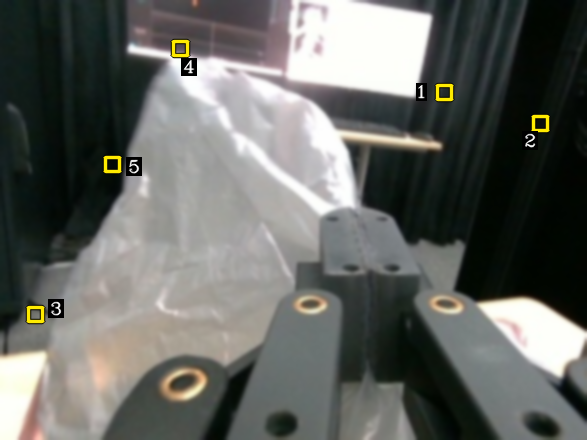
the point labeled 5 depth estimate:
184 centimetres.
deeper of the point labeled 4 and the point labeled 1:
The point labeled 1.
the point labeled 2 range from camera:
131 centimetres.
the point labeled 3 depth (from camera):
137 centimetres.
